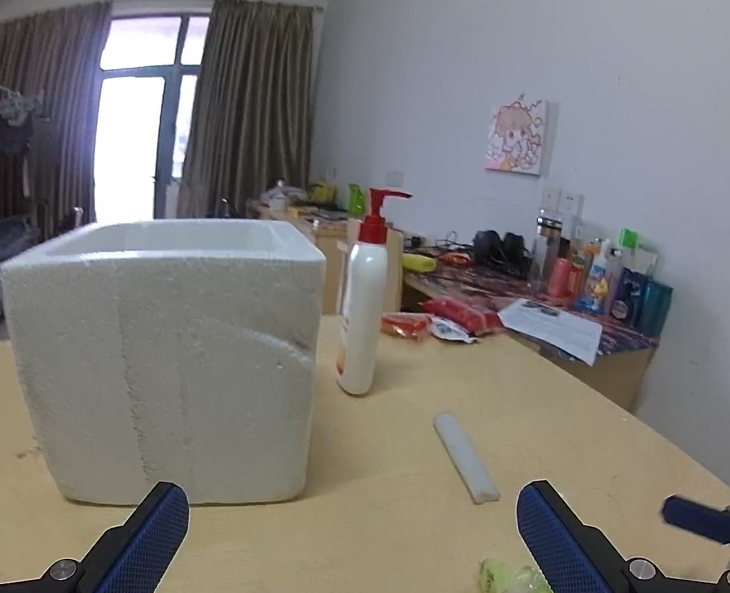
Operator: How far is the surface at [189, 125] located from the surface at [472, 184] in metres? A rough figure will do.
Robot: It comes to 2.8 metres.
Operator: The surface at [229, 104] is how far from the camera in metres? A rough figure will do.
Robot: Maybe 3.1 metres.
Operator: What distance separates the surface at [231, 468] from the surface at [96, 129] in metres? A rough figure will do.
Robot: My estimate is 3.8 metres.
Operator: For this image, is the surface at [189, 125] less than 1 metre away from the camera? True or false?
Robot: False.
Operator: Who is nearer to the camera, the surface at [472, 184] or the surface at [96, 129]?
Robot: I'd say the surface at [472, 184].
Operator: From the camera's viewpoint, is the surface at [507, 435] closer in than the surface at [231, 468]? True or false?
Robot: False.
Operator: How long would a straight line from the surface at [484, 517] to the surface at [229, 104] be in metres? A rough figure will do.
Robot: They're about 3.7 metres apart.
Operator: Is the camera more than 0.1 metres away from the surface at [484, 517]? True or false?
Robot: True.
